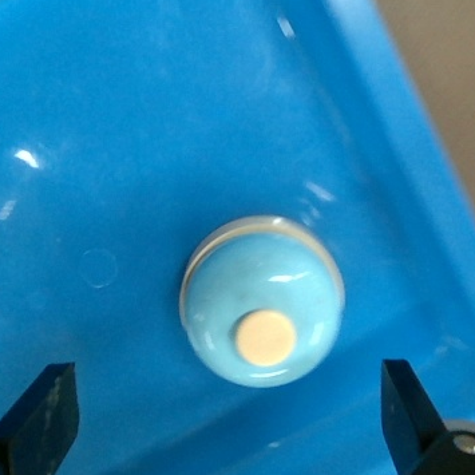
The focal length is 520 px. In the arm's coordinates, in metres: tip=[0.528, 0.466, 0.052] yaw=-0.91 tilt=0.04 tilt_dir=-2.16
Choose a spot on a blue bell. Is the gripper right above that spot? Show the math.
Blue bell: pixel (260, 319)
Where the gripper would land: (230, 347)
Offset right in the picture ≈ 0.011 m
Offset up in the picture ≈ 0.011 m
Picture right, in the arm's axes = (cos(yaw), sin(yaw)) = (cos(-0.91), sin(-0.91)) = (0.614, -0.790)
Picture up, in the arm's axes = (-sin(yaw), cos(yaw)) = (0.790, 0.614)
Move = offset right × picture right + offset up × picture up = 0.011 × (0.614, -0.790) + 0.011 × (0.790, 0.614) = (0.015, -0.002) m
New position = tip + move = (0.528, 0.466) + (0.015, -0.002) = (0.543, 0.464) m
Length of the move = √(0.015² + (-0.002)²) = 0.015 m
Lined up (within 0.02 m)? 0.015 < 0.02, so yes
